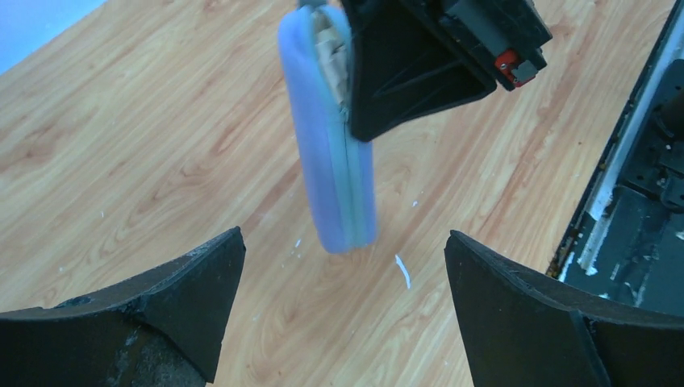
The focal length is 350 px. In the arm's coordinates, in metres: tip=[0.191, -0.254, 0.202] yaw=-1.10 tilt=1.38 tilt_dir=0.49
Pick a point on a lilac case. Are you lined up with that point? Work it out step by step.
Lilac case: pixel (314, 31)
Going straight down, the gripper lands at: (363, 313)
Gap right in the picture ≈ -0.017 m
Gap up in the picture ≈ 0.120 m
Picture right, in the arm's axes = (cos(yaw), sin(yaw)) = (cos(-1.10), sin(-1.10)) = (0.454, -0.891)
Picture up, in the arm's axes = (-sin(yaw), cos(yaw)) = (0.891, 0.454)
Move = gap right × picture right + gap up × picture up = -0.017 × (0.454, -0.891) + 0.120 × (0.891, 0.454) = (0.099, 0.070) m
Goal = tip + move = (0.191, -0.254) + (0.099, 0.070) = (0.290, -0.184) m
Length of the move = √(0.099² + 0.070²) = 0.121 m
Lined up (within 0.02 m)? 0.121 ≥ 0.02, so no
